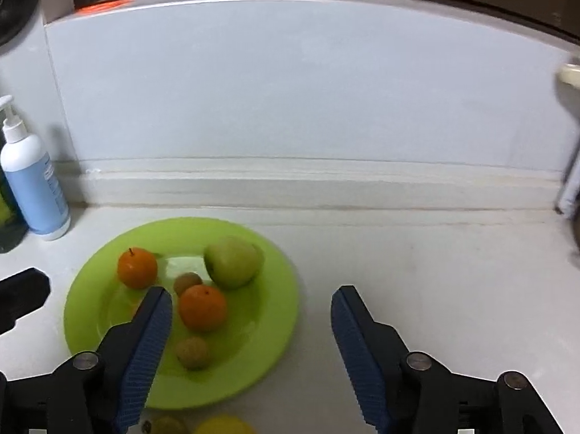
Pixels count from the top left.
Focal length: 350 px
If this were one lens of a stereo pair, which would show the smaller disparity between left and right images: the apple at (234,261) or the small greenish fruit at (167,432)?
(A) the small greenish fruit
(B) the apple
B
If the apple at (234,261) and the small greenish fruit at (167,432) were slid sideways until both sat on one line of sight from the camera, which would block the view of the other, the apple at (234,261) or the small greenish fruit at (167,432)?
(A) the small greenish fruit
(B) the apple
A
If a gradient fades the image to black at its bottom edge, which of the pump bottle at (34,183) or the small greenish fruit at (167,432) would be dimmed more?
(A) the pump bottle
(B) the small greenish fruit
B
Is the arm more likely to bump nearby things while moving the apple at (234,261) than while moving the small greenish fruit at (167,432)?
(A) no
(B) yes
B
In the camera view, does sliding the apple at (234,261) away from the pump bottle at (34,183) mean moving it left or right?
(A) left
(B) right
B
